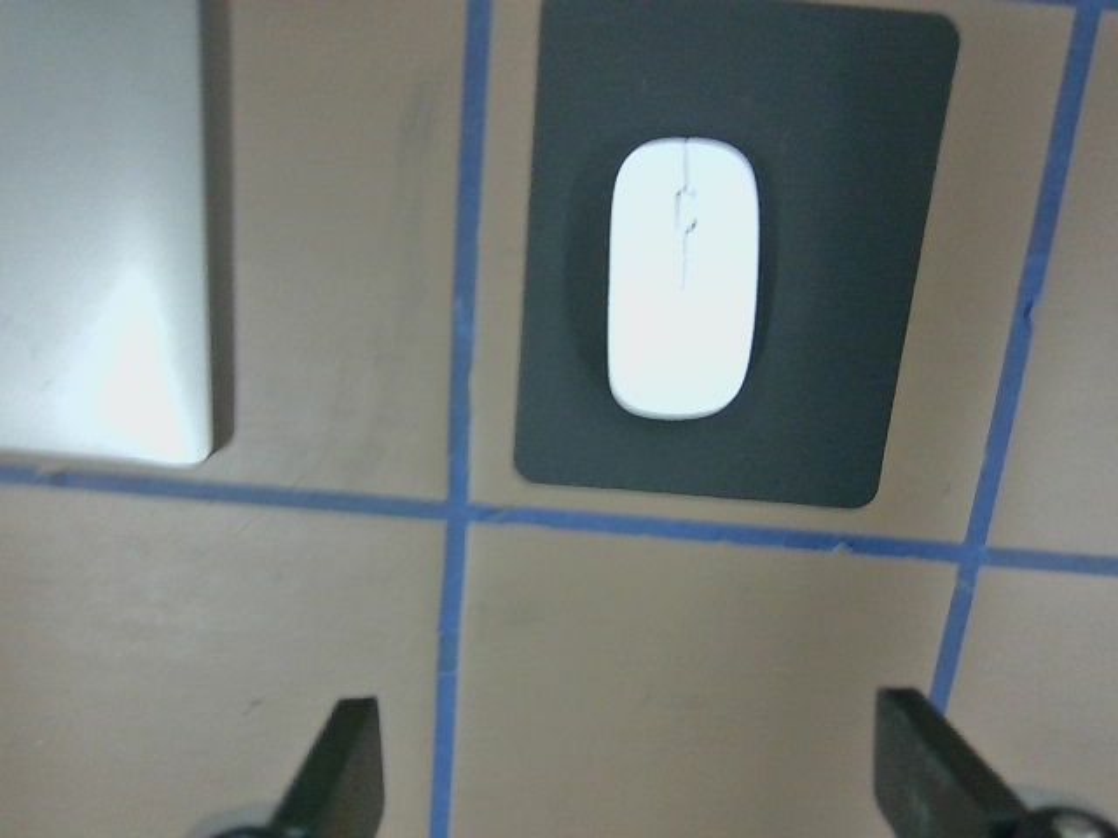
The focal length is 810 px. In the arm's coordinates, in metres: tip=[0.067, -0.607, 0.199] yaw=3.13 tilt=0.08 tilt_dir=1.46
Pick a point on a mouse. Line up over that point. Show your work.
Mouse: at (685, 213)
Where the gripper would land: (593, 462)
Error right in the image ≈ 0.037 m
Error up in the image ≈ 0.105 m
Image right, in the arm's axes = (cos(yaw), sin(yaw)) = (cos(3.13), sin(3.13)) = (-1.000, 0.012)
Image up, in the arm's axes = (-sin(yaw), cos(yaw)) = (-0.012, -1.000)
Move = error right * image right + error up * image up = 0.037 * (-1.000, 0.012) + 0.105 * (-0.012, -1.000) = (-0.038, -0.105) m
Target = tip + move = (0.067, -0.607) + (-0.038, -0.105) = (0.029, -0.712) m
Length of the move = sqrt((-0.038)^2 + (-0.105)^2) = 0.112 m
Lined up before the move (within 0.02 m)? 0.112 >= 0.02, so no
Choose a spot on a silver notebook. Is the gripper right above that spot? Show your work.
Silver notebook: at (102, 144)
Where the gripper would land: (593, 462)
Error right in the image ≈ -0.195 m
Error up in the image ≈ 0.138 m
Image right, in the arm's axes = (cos(yaw), sin(yaw)) = (cos(3.13), sin(3.13)) = (-1.000, 0.012)
Image up, in the arm's axes = (-sin(yaw), cos(yaw)) = (-0.012, -1.000)
Move = error right * image right + error up * image up = -0.195 * (-1.000, 0.012) + 0.138 * (-0.012, -1.000) = (0.193, -0.140) m
Target = tip + move = (0.067, -0.607) + (0.193, -0.140) = (0.260, -0.747) m
Length of the move = sqrt(0.193^2 + (-0.140)^2) = 0.238 m
Lined up (within 0.02 m)? 0.238 >= 0.02, so no
